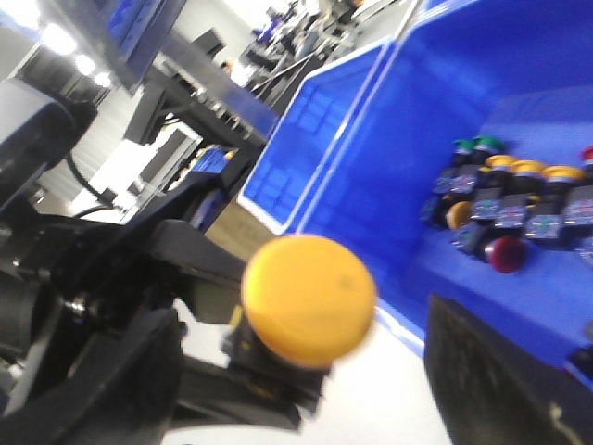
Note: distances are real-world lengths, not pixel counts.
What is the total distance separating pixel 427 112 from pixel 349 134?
109 millimetres

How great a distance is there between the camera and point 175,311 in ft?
0.36

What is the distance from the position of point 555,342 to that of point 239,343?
0.34 metres

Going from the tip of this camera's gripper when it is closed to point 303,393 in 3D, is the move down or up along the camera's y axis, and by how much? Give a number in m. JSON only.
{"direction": "down", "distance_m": 0.028}

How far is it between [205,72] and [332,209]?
54.2cm

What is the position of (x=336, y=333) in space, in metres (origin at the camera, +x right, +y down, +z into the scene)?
(0.011, 0.031, 0.118)

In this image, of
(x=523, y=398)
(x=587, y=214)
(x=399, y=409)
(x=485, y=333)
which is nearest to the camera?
(x=523, y=398)

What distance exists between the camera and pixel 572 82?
0.51 metres

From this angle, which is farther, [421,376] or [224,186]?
[421,376]

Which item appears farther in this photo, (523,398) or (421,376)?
(421,376)

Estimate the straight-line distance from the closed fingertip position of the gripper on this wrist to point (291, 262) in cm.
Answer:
2.2

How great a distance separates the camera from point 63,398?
0.08 m

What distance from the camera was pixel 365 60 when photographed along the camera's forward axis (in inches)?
29.07

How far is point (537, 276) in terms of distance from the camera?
438 mm

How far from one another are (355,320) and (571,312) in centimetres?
35.2

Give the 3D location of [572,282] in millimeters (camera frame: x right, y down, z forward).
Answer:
(245, 62, 405)

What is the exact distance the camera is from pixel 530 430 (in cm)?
6.9

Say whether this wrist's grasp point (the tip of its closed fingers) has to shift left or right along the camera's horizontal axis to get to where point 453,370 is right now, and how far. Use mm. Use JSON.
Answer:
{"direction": "right", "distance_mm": 31}

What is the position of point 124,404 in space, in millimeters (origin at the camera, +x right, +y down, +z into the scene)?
(-30, 35, 83)

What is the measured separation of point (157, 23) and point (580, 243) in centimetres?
82.8

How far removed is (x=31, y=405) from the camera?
0.07 meters

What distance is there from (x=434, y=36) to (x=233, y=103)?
536 millimetres

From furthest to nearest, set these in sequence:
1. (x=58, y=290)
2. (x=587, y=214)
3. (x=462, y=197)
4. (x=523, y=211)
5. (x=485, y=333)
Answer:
(x=462, y=197), (x=523, y=211), (x=587, y=214), (x=58, y=290), (x=485, y=333)

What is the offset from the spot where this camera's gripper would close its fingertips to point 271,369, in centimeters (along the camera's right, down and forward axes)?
(-1.0, 2.0, 3.6)

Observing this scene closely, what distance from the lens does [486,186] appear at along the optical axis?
52.2 centimetres

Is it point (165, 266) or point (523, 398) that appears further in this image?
point (165, 266)

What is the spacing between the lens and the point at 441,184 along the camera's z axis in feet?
1.93
